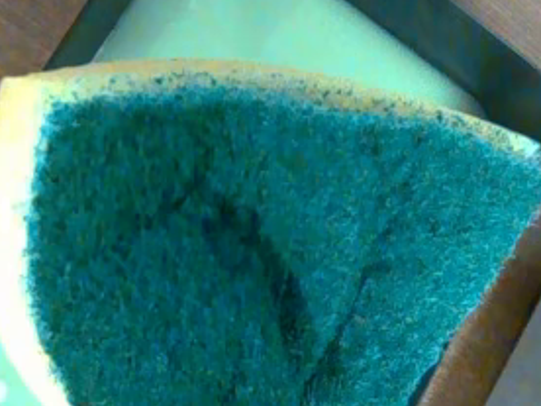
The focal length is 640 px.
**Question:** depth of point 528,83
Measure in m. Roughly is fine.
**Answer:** 0.28 m.

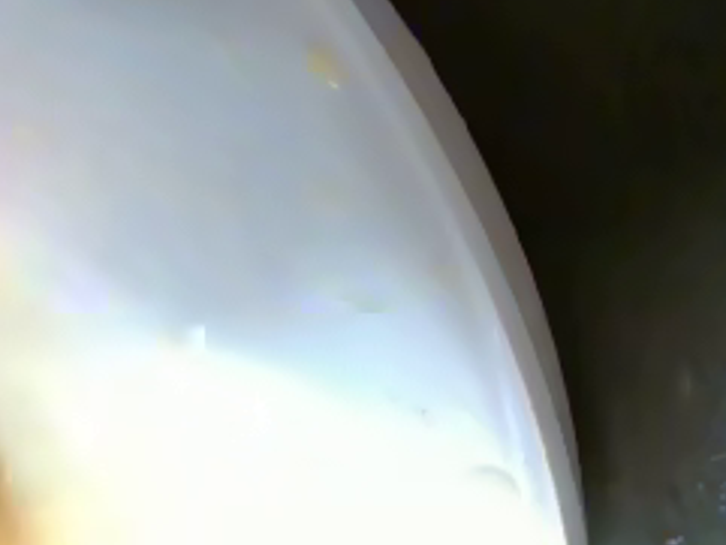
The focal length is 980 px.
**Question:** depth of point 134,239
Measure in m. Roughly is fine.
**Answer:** 0.12 m.

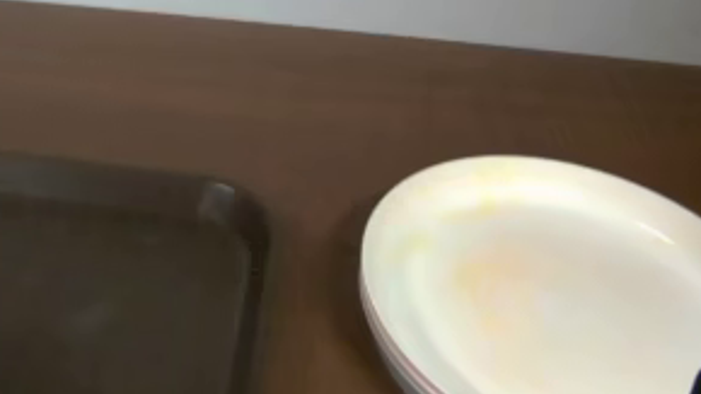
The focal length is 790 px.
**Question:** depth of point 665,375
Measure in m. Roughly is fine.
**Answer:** 0.35 m.

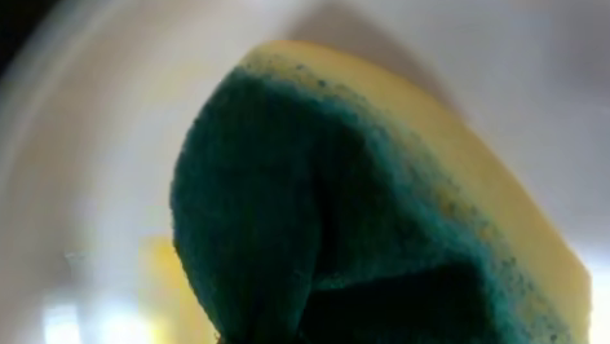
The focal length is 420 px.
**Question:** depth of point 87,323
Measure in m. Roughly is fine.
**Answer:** 0.10 m.

